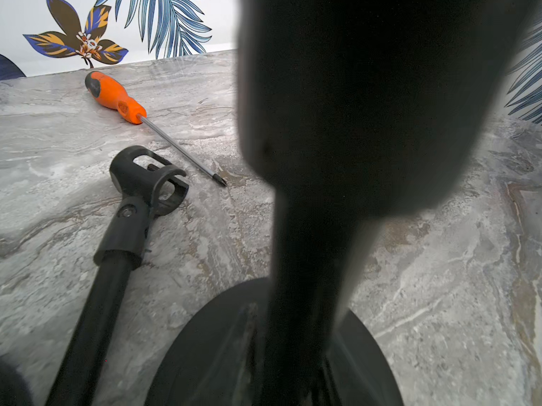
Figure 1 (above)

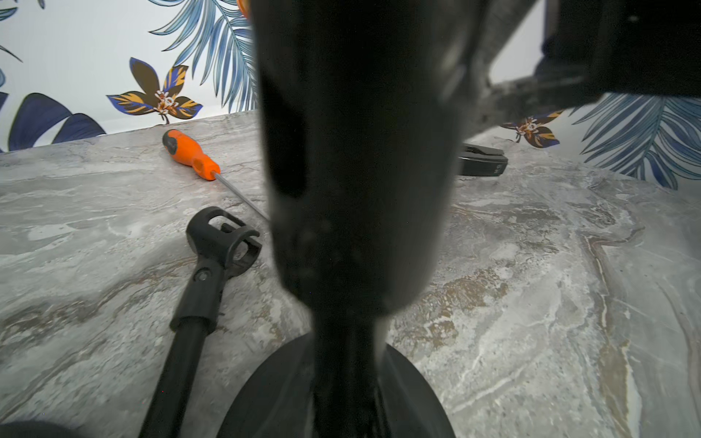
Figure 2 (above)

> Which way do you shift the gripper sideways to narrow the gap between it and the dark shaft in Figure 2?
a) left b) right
a)
